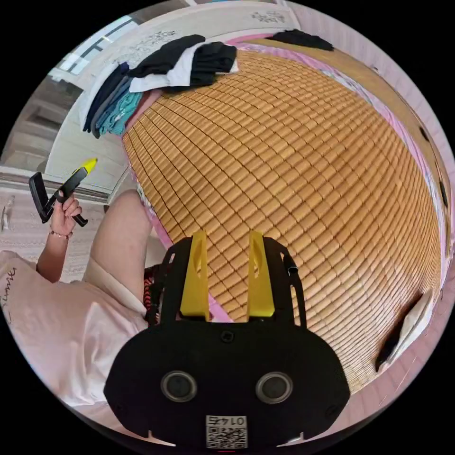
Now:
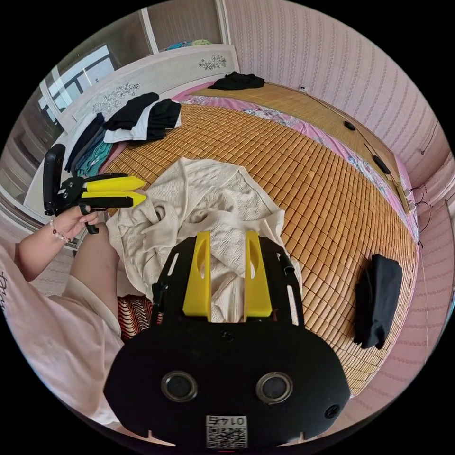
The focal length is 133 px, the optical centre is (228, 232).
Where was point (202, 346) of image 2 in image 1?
on the gripper
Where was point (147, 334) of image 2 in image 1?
on the gripper
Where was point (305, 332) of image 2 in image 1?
on the gripper
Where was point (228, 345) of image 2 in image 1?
on the gripper
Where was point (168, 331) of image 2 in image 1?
on the gripper
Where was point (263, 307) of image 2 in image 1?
on the gripper
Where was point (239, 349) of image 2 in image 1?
on the gripper
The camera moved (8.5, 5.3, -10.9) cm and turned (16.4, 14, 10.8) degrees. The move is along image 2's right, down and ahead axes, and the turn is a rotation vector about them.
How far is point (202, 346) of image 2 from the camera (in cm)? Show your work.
Same point in image 1: it moves with the camera, so can't triangulate
Estimated depth ≈ 4.0 cm
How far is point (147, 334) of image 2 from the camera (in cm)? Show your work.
Same point in image 1: it moves with the camera, so can't triangulate
Estimated depth ≈ 4.1 cm
